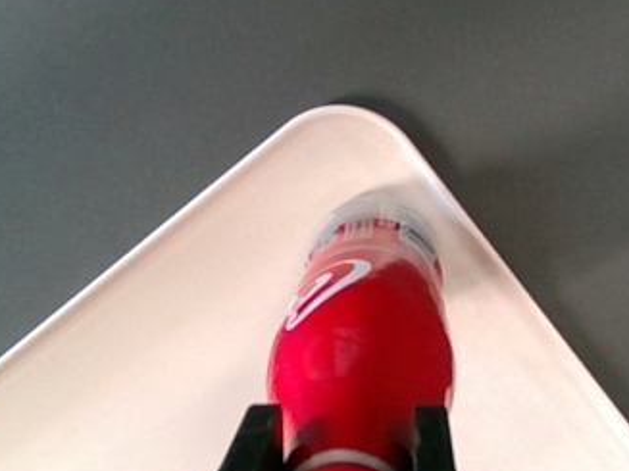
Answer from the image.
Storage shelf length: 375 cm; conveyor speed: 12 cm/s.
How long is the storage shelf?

The storage shelf is 375 cm long.

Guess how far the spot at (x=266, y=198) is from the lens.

28.8 centimetres

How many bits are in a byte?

Eight bits

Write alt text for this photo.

A red bottle with white lettering lies in the corner of a pale tray on a dark grey surface.

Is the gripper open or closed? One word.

Open

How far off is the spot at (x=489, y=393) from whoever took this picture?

29.0 centimetres

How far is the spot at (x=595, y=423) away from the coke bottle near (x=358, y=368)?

17.5 centimetres

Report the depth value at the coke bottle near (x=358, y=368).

15.3 centimetres

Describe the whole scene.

A red bottle with a white logo sits near the rounded corner of a pale, rimmed tray. The tray rests on a plain dark grey surface. Two black gripper fingertips show at the bottom edge, on either side of the bottle.

